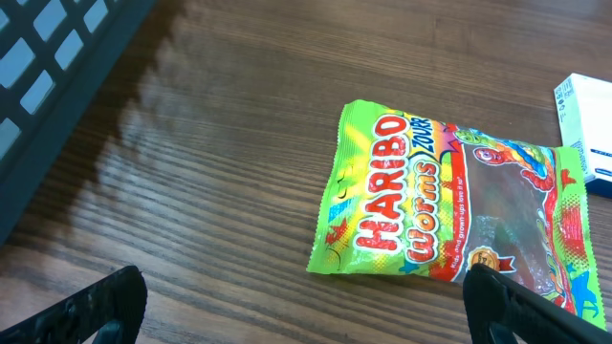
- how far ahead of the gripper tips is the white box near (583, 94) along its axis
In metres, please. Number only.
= 0.190
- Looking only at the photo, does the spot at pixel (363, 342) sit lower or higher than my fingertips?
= lower
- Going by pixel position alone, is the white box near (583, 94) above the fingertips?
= yes
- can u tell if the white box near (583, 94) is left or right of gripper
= right
